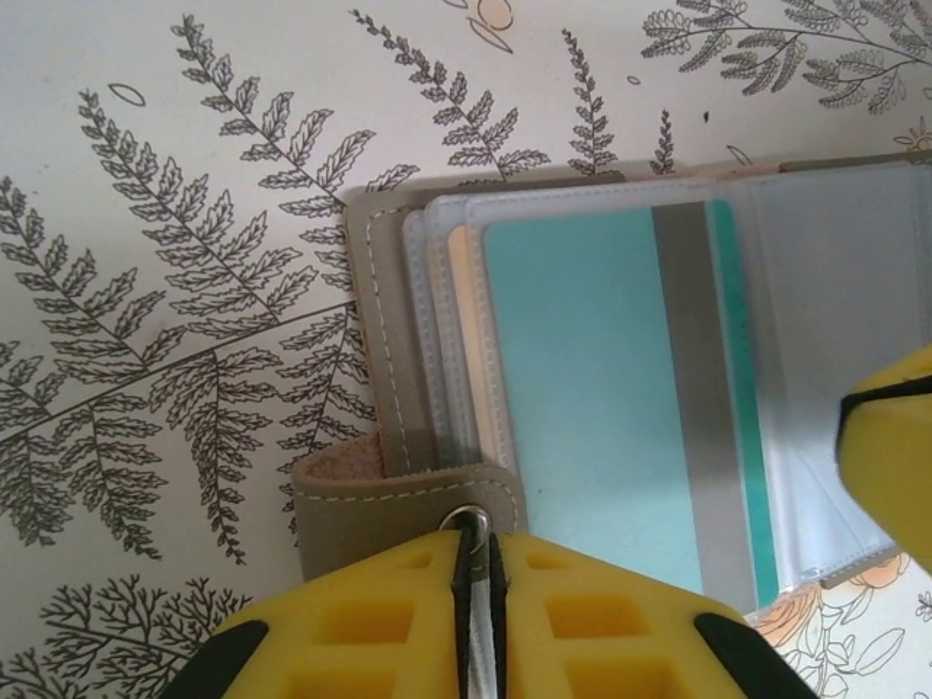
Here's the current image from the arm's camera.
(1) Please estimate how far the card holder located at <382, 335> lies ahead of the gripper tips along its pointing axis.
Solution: 2.3 cm.
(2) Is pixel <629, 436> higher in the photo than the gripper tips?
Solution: Yes.
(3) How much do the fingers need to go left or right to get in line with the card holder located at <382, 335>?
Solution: 1.8 cm left.
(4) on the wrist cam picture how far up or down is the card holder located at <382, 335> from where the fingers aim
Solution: 3.0 cm up.
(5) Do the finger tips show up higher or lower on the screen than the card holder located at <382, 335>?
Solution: Lower.
